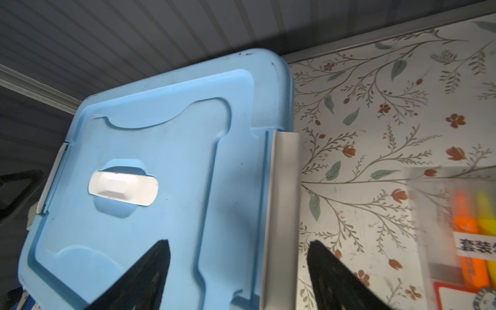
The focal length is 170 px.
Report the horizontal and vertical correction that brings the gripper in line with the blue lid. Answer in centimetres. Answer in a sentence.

The offset is 4.7cm left and 3.5cm up.

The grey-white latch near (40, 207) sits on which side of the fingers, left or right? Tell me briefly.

Left.

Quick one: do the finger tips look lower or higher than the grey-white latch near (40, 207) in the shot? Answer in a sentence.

The finger tips are lower in the shot.

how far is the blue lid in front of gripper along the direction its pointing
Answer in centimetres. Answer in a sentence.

The blue lid is 8.6cm ahead.

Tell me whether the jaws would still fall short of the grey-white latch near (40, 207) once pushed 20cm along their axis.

No.

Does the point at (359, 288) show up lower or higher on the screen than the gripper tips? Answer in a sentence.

In the camera image, the point at (359, 288) appears lower than the gripper tips.

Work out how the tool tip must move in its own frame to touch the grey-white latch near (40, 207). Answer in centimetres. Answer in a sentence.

Go 27.3cm left, 8.7cm down and 12.3cm forward.

